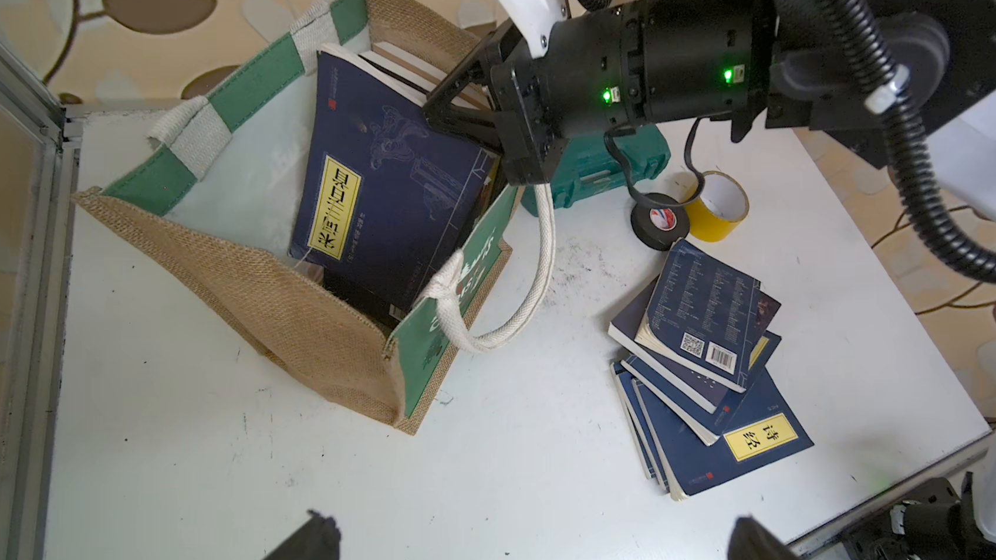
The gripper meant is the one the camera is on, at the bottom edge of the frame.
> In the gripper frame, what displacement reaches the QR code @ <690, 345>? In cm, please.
18.2 right, 14.6 down and 33.0 forward
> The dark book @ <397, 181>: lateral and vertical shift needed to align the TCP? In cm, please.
11.4 left and 3.4 up
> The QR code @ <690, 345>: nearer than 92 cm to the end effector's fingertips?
yes
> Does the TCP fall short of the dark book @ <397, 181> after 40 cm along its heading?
no
